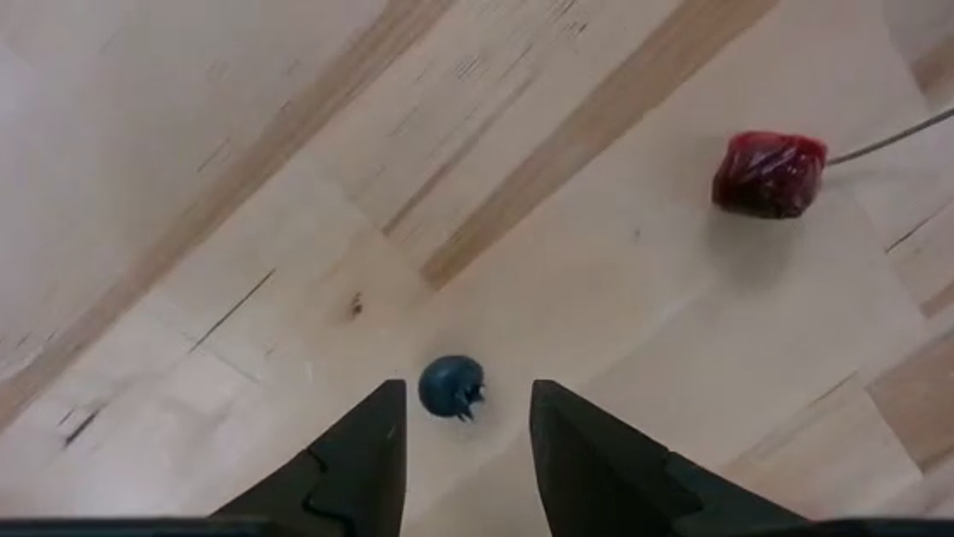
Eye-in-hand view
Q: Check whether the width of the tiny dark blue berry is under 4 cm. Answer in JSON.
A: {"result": true}
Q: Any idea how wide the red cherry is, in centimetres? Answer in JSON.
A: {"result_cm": 2.0}
